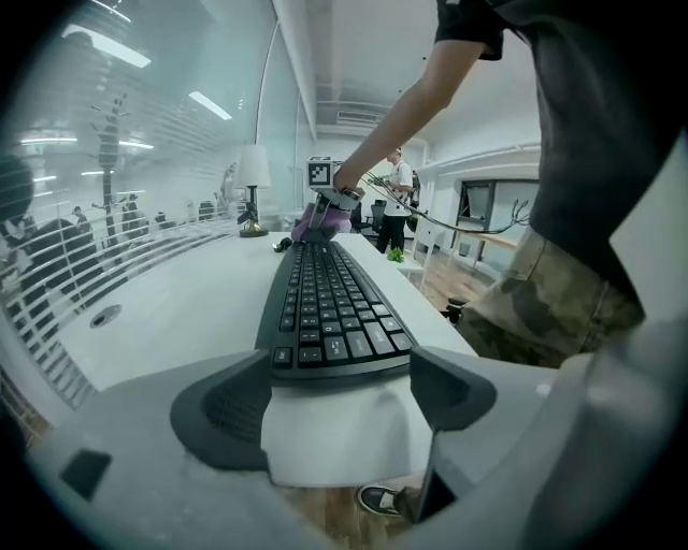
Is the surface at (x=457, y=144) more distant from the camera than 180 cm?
Yep
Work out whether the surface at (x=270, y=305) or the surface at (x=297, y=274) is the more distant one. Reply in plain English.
The surface at (x=297, y=274) is more distant.
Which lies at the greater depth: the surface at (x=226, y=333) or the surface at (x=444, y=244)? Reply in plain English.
That's the surface at (x=444, y=244).
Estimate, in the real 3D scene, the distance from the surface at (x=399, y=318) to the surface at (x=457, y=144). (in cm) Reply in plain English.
approx 472.7 cm
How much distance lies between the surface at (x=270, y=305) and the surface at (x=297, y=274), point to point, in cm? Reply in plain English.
That's roughly 8.5 cm.
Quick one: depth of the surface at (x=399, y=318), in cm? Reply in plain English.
I'd estimate 16.0 cm.
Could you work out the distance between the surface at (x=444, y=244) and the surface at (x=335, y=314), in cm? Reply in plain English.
approx 470.0 cm
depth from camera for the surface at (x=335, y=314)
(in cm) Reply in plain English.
Close to 15.9 cm.
